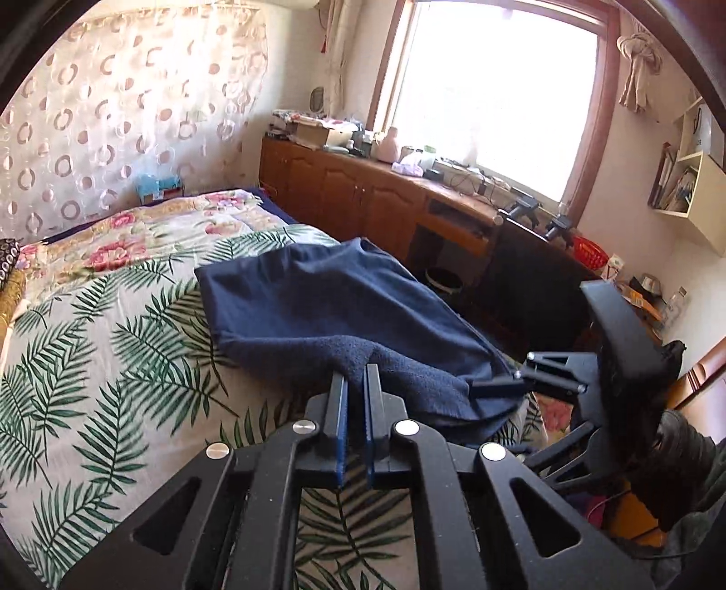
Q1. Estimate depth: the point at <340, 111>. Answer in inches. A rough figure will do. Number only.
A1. 70

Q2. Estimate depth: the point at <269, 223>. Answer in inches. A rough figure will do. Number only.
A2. 44

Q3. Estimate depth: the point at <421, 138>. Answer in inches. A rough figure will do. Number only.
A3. 62

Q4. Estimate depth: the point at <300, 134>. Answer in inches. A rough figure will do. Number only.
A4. 65

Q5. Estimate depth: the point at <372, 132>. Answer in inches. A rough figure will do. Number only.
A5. 66

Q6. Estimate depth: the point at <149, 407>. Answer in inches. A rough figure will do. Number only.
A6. 7

